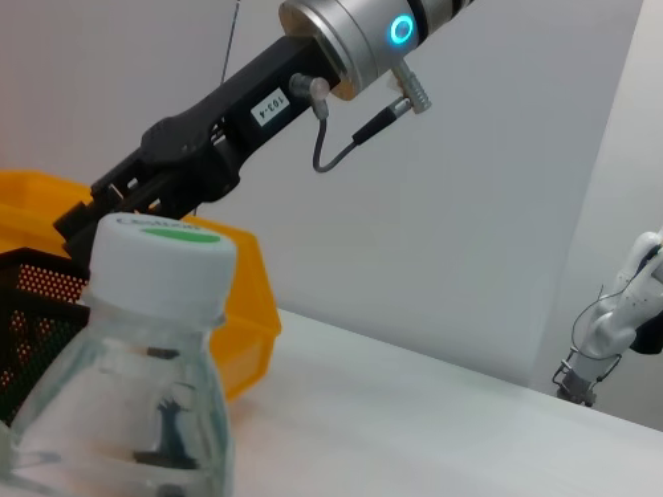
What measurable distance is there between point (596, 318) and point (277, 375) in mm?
1491

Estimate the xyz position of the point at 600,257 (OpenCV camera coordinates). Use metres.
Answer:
(0.836, 0.030, 2.533)

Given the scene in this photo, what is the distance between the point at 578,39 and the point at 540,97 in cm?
6.3

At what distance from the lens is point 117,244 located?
171 millimetres

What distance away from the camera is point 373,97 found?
84.7 cm

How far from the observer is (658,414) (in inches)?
98.72

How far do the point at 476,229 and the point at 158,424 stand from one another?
67.9cm

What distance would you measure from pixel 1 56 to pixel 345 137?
0.377m

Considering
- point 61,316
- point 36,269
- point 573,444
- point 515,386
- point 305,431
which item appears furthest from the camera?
point 515,386

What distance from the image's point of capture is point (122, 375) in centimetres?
17.5

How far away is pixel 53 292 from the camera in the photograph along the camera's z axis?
16.55 inches

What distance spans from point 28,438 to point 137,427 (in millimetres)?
24

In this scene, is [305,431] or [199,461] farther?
[305,431]

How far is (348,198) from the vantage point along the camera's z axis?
86.3 cm

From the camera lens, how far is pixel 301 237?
0.882 meters

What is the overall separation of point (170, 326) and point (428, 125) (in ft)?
2.247

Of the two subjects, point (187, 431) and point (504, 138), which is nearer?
point (187, 431)

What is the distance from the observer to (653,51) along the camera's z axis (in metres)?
2.432

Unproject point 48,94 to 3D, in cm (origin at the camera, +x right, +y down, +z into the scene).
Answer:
(-21.7, -11.8, 62.8)

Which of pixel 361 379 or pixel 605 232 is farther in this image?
pixel 605 232

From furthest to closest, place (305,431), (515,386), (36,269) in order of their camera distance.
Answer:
1. (515,386)
2. (305,431)
3. (36,269)

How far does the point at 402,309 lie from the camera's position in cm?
85.5

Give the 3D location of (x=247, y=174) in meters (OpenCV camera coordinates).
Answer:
(-0.093, -0.082, 0.894)
